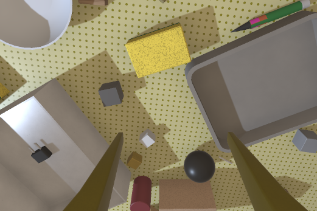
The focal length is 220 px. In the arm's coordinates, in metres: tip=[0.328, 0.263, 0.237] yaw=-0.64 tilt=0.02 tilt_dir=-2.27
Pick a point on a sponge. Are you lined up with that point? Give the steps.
Sponge: at (158, 50)
Where the gripper would land: (167, 54)
Gap right in the image: about -0.015 m
Gap up in the image: about 0.007 m
Image right, in the arm's axes = (cos(yaw), sin(yaw)) = (cos(-0.64), sin(-0.64)) = (0.802, -0.597)
Image up, in the arm's axes = (-sin(yaw), cos(yaw)) = (0.597, 0.802)
Move = gap right * image right + gap up * image up = -0.015 * (0.802, -0.597) + 0.007 * (0.597, 0.802) = (-0.008, 0.015) m
Target = tip + move = (0.328, 0.263) + (-0.008, 0.015) = (0.320, 0.278) m
Length of the move = sqrt((-0.008)^2 + 0.015^2) = 0.017 m
Lined up (within 0.02 m)? 0.017 < 0.02, so yes
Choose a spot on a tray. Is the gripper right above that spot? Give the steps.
Tray: at (268, 80)
Where the gripper would land: (167, 54)
Gap right in the image: about 0.195 m
Gap up in the image: about -0.061 m
Image right, in the arm's axes = (cos(yaw), sin(yaw)) = (cos(-0.64), sin(-0.64)) = (0.802, -0.597)
Image up, in the arm's axes = (-sin(yaw), cos(yaw)) = (0.597, 0.802)
Move = gap right * image right + gap up * image up = 0.195 * (0.802, -0.597) + (-0.061) * (0.597, 0.802) = (0.120, -0.165) m
Target = tip + move = (0.328, 0.263) + (0.120, -0.165) = (0.448, 0.098) m
Length of the move = sqrt(0.120^2 + (-0.165)^2) = 0.204 m
Lined up (within 0.02 m)? 0.204 >= 0.02, so no
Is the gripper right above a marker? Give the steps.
Marker: at (274, 14)
Where the gripper would land: (167, 54)
Gap right in the image: about 0.176 m
Gap up in the image: about 0.060 m
Image right, in the arm's axes = (cos(yaw), sin(yaw)) = (cos(-0.64), sin(-0.64)) = (0.802, -0.597)
Image up, in the arm's axes = (-sin(yaw), cos(yaw)) = (0.597, 0.802)
Move = gap right * image right + gap up * image up = 0.176 * (0.802, -0.597) + 0.060 * (0.597, 0.802) = (0.177, -0.057) m
Target = tip + move = (0.328, 0.263) + (0.177, -0.057) = (0.505, 0.206) m
Length of the move = sqrt(0.177^2 + (-0.057)^2) = 0.186 m
Lined up (within 0.02 m)? 0.186 >= 0.02, so no
